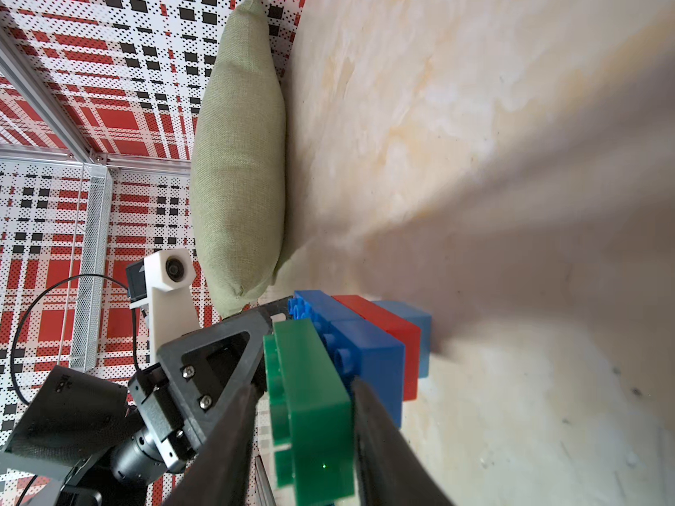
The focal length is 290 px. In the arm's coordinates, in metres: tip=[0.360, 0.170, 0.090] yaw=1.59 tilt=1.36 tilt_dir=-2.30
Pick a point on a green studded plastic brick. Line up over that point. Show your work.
Green studded plastic brick: pixel (313, 391)
Where the gripper would land: (408, 400)
Gap right in the image ≈ 0.012 m (as if seen from straight overhead; perspective puts the point's pixel left of the landing spot)
Gap up in the image ≈ 0.007 m
Image right, in the arm's axes = (cos(yaw), sin(yaw)) = (cos(1.59), sin(1.59)) = (-0.019, 1.000)
Image up, in the arm's axes = (-sin(yaw), cos(yaw)) = (-1.000, -0.019)
Move = gap right · image right + gap up · image up = 0.012 · (-0.019, 1.000) + 0.007 · (-1.000, -0.019) = (-0.007, 0.012) m
New position = tip + move = (0.360, 0.170) + (-0.007, 0.012) = (0.353, 0.182) m
Distance to move = √((-0.007)² + 0.012²) = 0.014 m
Lined up already (within 0.02 m)? 0.014 < 0.02, so yes
